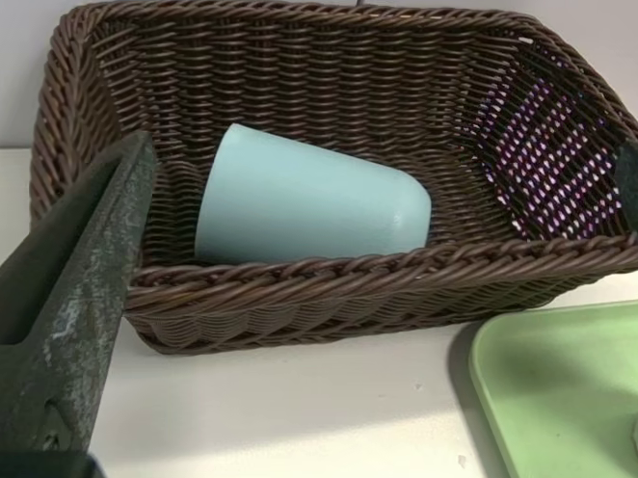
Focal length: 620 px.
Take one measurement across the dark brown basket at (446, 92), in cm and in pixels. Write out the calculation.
Physical size ≈ 18.7 cm
Opposite edges: (339, 7), (339, 337)
Size in the image = 337 − 7 = 330 px
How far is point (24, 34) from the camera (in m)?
0.343
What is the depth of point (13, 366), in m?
0.069
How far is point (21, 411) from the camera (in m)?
0.066
